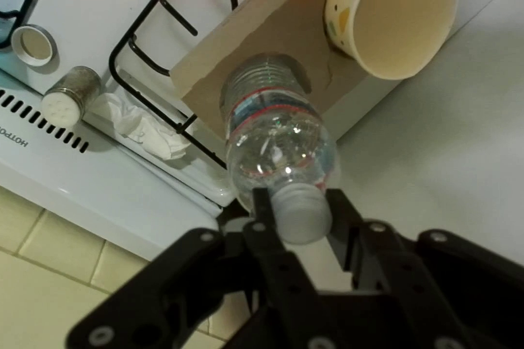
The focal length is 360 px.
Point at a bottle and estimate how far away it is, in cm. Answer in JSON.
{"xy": [281, 147], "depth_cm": 18.1}
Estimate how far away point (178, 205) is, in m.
0.525
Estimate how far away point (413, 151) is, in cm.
39.1
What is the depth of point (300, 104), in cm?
19.8
